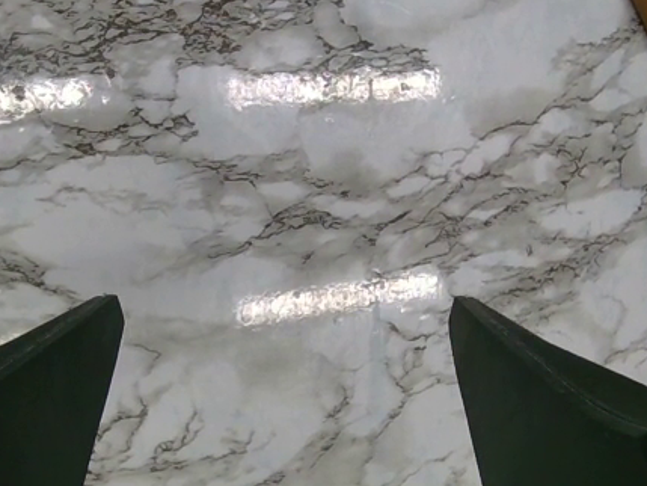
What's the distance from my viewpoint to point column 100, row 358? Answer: 13.5 centimetres
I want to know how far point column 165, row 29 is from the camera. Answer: 24.8 centimetres
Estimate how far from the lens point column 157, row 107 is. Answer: 25.3 centimetres
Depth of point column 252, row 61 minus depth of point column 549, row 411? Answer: 17.2 centimetres
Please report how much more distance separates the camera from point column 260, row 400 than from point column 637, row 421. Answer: 22.3 centimetres
